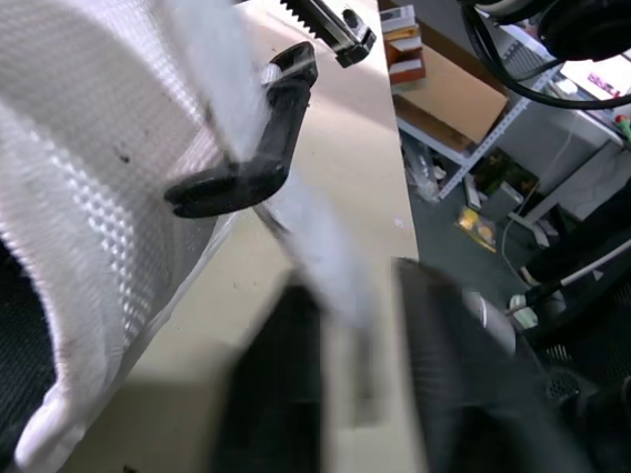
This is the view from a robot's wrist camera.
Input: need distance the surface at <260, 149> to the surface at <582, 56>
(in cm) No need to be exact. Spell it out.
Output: Twenty-seven centimetres.
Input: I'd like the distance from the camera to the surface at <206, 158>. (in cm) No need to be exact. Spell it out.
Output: Seven centimetres.
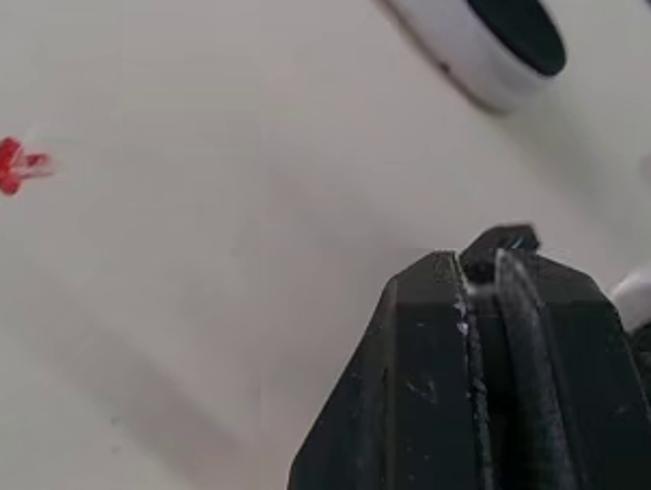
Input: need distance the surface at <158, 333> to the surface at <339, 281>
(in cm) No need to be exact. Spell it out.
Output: Six centimetres.
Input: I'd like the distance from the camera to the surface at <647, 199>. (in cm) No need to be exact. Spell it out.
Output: Forty-two centimetres.
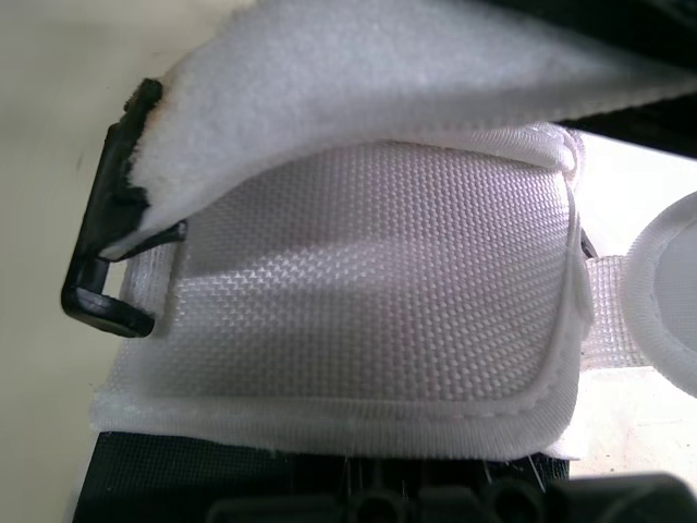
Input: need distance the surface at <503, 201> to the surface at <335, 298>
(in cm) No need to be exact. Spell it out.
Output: Four centimetres.
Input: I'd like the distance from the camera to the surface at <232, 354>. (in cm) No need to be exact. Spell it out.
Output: Seven centimetres.
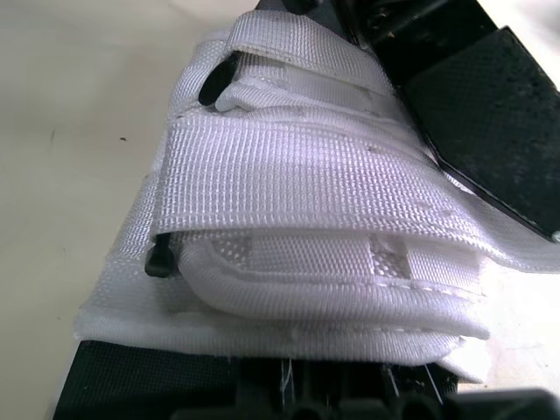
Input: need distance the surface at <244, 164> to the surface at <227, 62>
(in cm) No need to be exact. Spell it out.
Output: Three centimetres.
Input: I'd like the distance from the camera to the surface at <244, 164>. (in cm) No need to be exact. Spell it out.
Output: Six centimetres.
